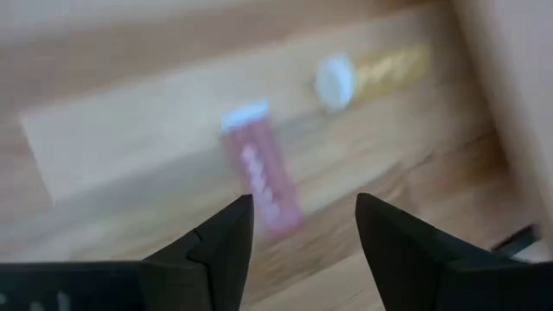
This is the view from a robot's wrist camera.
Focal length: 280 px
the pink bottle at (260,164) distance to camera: 154 mm.
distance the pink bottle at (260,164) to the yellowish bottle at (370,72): 90 mm.
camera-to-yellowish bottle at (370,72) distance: 173 mm.
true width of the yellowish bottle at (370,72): 26 mm.
